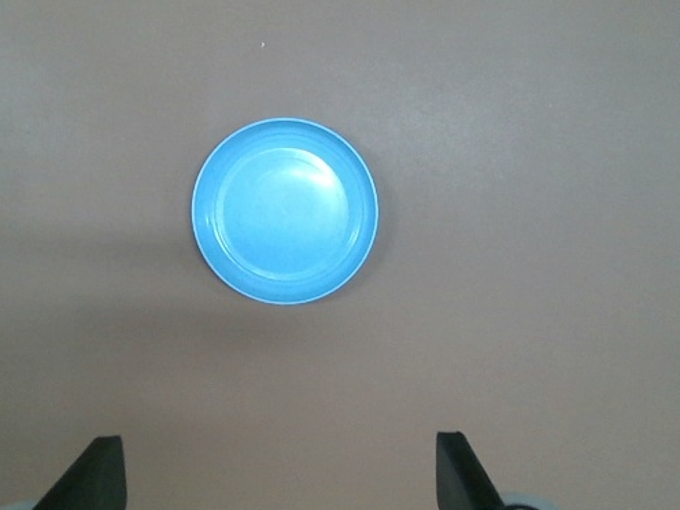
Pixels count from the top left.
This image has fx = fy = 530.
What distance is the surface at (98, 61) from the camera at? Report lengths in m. 0.550 m
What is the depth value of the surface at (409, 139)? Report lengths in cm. 57.3 cm
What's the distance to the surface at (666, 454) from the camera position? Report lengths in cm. 63.3 cm
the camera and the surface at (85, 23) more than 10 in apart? Yes
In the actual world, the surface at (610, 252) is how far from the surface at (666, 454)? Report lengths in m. 0.252 m
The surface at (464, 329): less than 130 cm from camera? Yes
